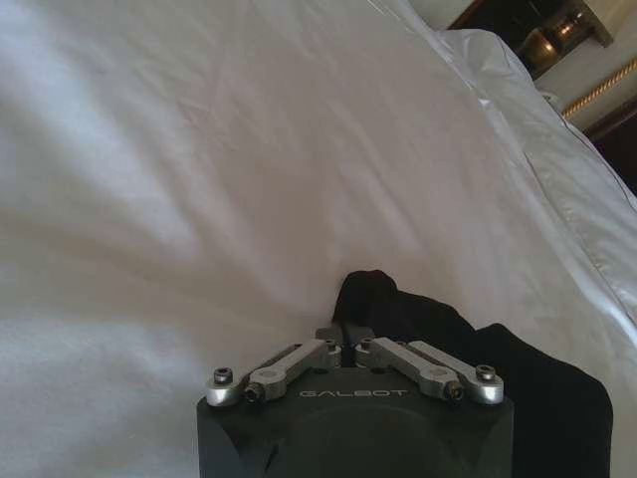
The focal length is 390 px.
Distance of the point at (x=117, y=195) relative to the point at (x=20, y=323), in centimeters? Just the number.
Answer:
6.8
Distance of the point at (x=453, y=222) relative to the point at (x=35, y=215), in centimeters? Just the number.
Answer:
37.4
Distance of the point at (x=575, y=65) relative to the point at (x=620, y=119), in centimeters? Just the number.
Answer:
50.6
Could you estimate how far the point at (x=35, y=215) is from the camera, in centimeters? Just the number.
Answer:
14.3
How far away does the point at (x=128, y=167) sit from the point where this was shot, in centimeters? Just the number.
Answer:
18.0
